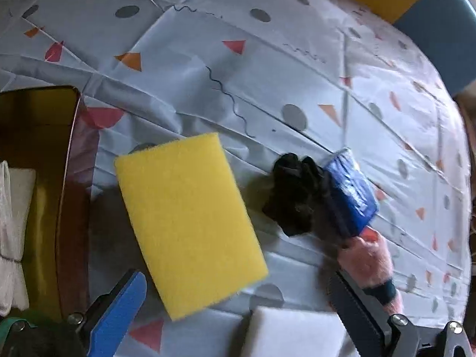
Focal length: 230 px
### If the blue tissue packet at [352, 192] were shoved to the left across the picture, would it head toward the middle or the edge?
the middle

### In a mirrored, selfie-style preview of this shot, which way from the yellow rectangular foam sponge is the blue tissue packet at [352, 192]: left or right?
left

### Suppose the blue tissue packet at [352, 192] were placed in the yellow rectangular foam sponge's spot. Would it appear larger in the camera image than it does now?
yes

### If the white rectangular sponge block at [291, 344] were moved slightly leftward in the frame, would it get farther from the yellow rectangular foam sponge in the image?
no

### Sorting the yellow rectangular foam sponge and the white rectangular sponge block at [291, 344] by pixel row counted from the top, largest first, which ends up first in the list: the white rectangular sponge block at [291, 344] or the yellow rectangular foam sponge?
the white rectangular sponge block

